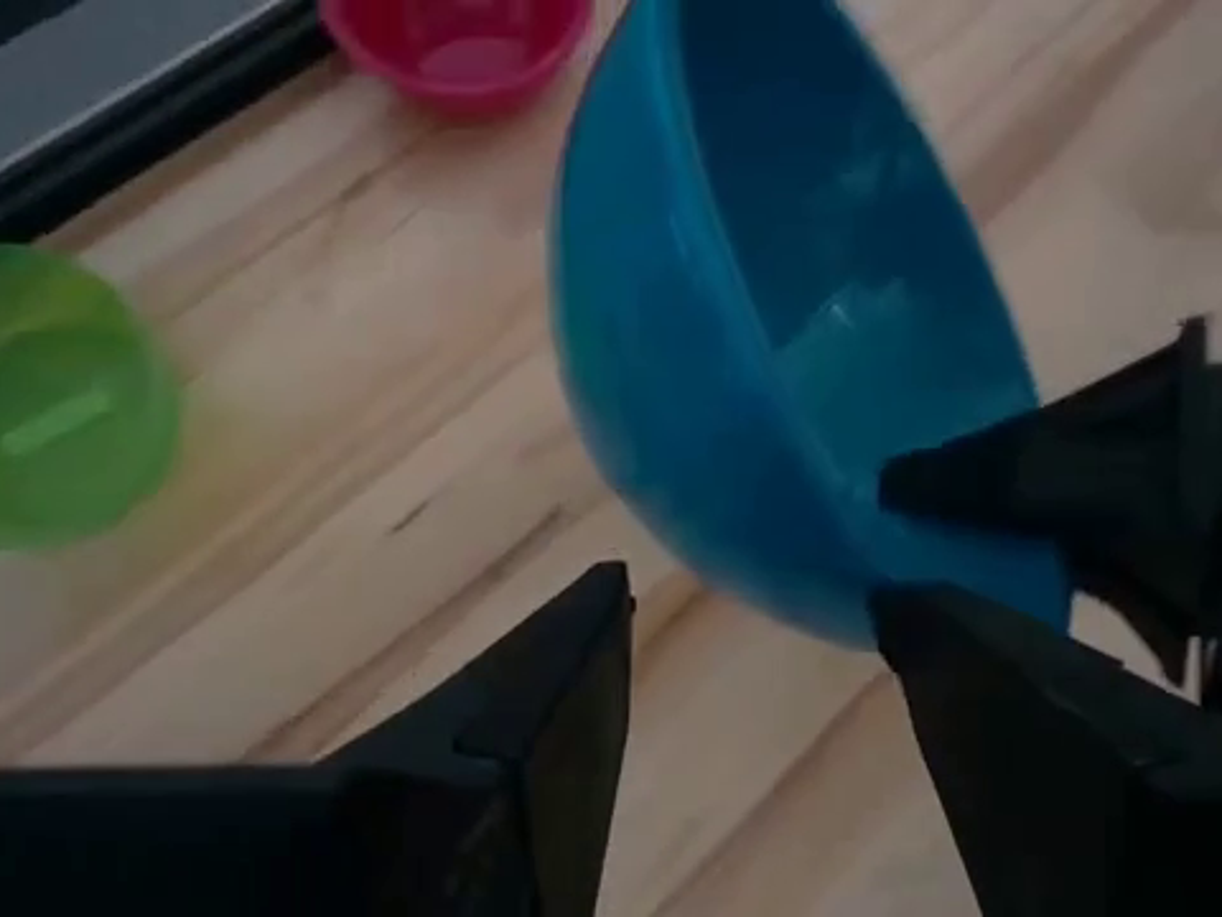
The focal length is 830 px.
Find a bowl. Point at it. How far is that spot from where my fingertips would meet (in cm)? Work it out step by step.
Where the fingertips would meet: at (780, 610), depth ≈ 11.0 cm
Bowl: at (469, 54), depth ≈ 39.5 cm
Ahead = object depth - fingertip depth = 39.5 - 11.0 = 28.5 cm
Right of the fingertips ≈ -12.3 cm
Down from the fingertips ≈ -21.8 cm
Straight-line distance = √(ahead² + right² + down²) = √(28.5² + (-12.3)² + (-21.8)²) = 37.9 cm
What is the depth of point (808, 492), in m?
0.13
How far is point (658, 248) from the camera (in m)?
0.12
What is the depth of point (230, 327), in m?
0.36
